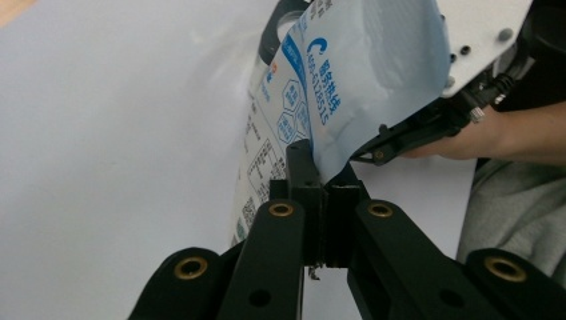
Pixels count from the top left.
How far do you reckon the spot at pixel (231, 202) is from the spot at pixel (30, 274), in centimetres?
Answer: approx 15.7 cm
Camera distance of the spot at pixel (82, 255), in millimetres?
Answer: 224 mm.
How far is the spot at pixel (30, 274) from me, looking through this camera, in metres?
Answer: Around 0.213 m.
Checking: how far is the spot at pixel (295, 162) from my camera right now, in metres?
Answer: It's about 0.099 m away.
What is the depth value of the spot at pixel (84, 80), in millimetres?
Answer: Depth: 273 mm.
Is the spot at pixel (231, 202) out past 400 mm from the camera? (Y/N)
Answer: N
